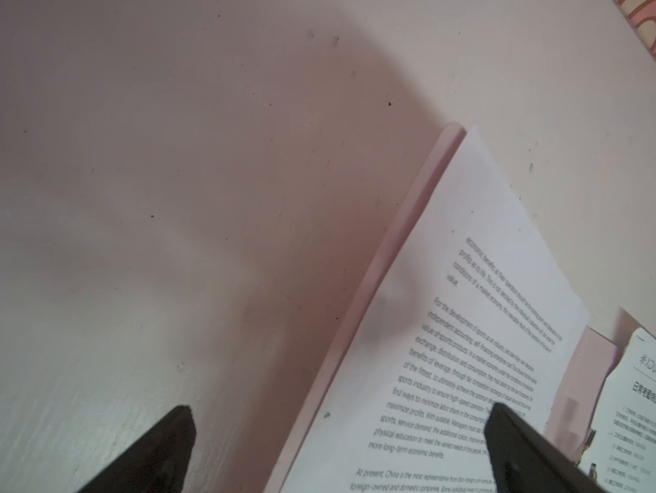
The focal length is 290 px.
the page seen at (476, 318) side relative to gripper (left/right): right
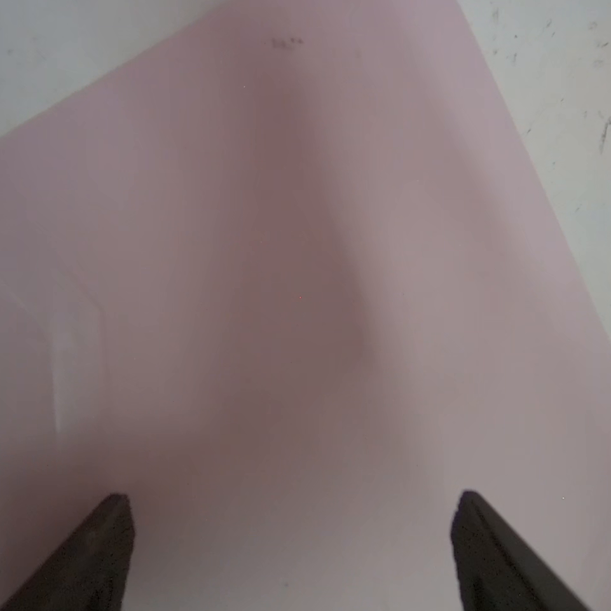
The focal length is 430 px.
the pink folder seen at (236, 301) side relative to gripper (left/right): left
